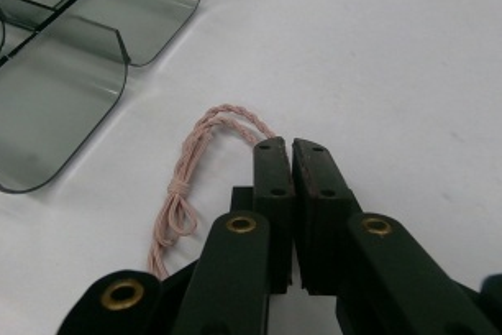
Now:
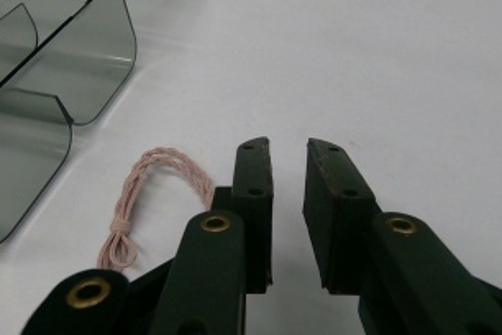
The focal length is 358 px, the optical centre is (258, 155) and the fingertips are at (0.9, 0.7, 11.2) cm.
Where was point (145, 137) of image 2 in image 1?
[205, 88]
